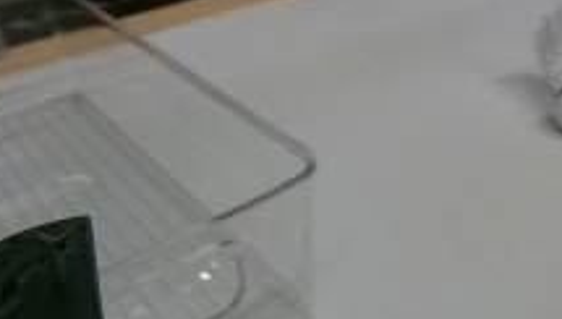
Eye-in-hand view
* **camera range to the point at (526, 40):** 44.0 cm
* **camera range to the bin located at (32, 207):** 29.5 cm
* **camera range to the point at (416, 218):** 27.5 cm
